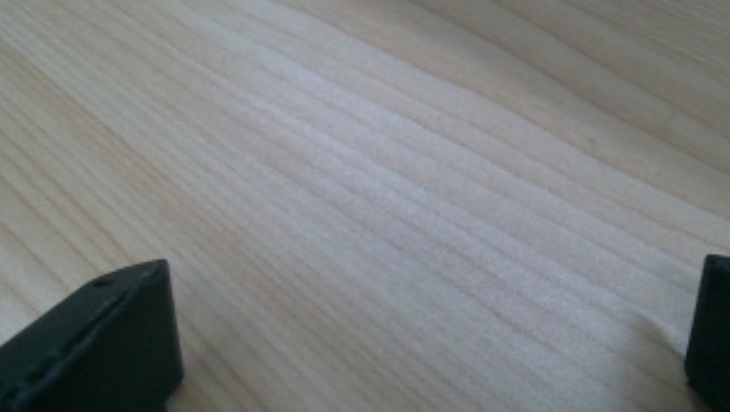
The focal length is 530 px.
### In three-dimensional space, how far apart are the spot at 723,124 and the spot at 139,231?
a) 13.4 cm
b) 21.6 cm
a)

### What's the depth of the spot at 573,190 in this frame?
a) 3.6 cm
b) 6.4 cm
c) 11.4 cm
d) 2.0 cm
c)

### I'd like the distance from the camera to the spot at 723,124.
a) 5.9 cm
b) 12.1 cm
b)

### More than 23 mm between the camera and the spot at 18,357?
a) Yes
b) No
a)

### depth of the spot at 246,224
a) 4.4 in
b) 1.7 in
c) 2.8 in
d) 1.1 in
a)

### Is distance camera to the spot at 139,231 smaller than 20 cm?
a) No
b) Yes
b)

